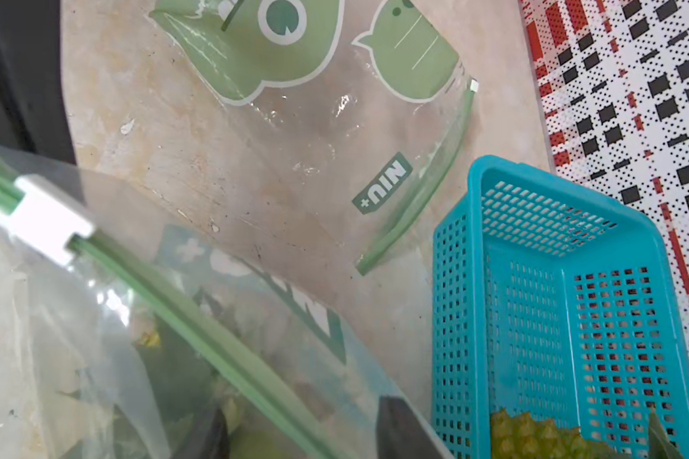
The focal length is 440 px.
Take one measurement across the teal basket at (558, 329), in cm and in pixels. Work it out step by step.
True size ≈ 25.8 cm
Opposite edges: (433, 335), (676, 309)
Size in pixels = √((676 − 433)² + (335 − 309)²) = 244 px
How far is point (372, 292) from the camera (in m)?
0.453
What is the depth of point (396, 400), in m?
0.092
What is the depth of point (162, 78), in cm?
43.8
